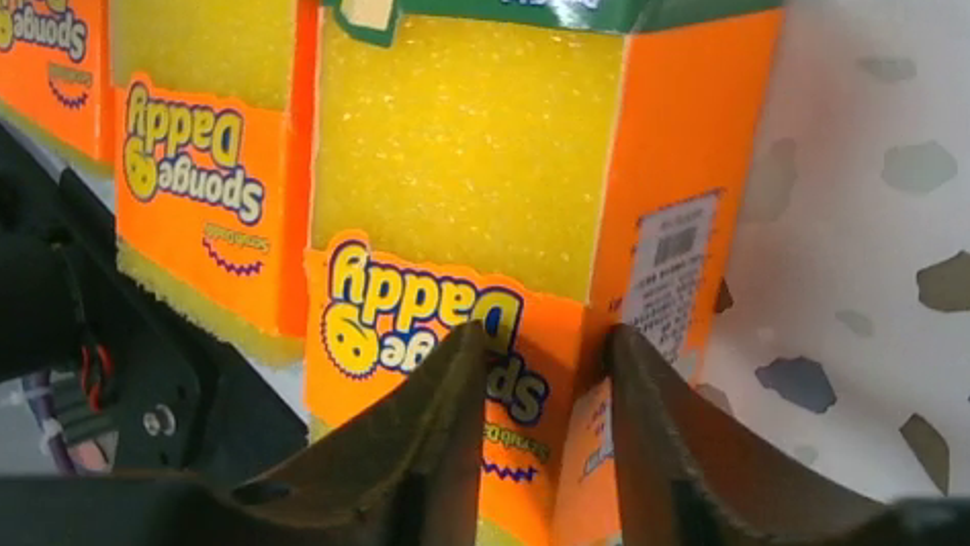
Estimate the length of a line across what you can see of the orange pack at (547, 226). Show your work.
Actual size ≈ 9.0 cm
Edges: (314, 188), (725, 256)
Size in the image = √((725 − 314)² + (256 − 188)²) = 417 px
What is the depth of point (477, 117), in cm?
13.8
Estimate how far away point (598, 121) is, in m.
0.126
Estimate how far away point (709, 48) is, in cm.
14.2
